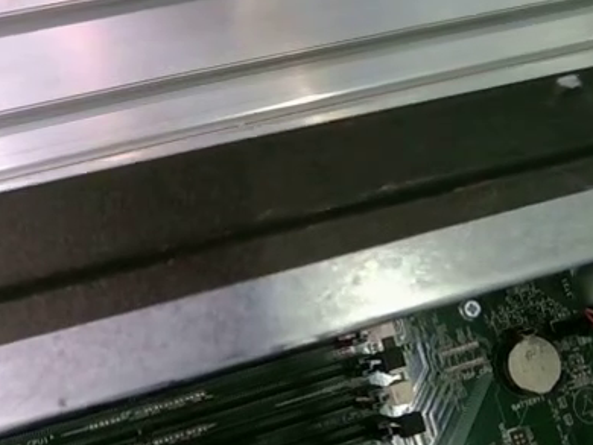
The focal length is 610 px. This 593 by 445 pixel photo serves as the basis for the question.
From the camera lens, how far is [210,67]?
0.233 m

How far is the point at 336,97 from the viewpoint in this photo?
0.791ft

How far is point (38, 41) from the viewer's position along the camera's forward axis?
22.1 centimetres

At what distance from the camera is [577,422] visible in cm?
21.8

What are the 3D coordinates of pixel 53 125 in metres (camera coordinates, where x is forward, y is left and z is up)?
(0.214, 0.088, 0.035)

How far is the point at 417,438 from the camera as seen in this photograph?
0.205 metres

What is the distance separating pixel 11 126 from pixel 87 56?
0.127 feet

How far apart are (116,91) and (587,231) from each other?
0.564ft

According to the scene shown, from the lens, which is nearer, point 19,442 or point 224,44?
point 19,442

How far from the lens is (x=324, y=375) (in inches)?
7.89

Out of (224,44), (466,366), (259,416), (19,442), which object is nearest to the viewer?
(19,442)

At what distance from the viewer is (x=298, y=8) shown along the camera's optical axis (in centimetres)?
24.8

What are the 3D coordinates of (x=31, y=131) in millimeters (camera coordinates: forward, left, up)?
(212, 96, 33)

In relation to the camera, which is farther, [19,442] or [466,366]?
[466,366]

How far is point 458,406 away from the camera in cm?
21.0

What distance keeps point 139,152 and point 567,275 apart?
166mm

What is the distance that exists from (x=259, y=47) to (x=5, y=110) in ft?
0.324

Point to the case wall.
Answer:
(227, 310)
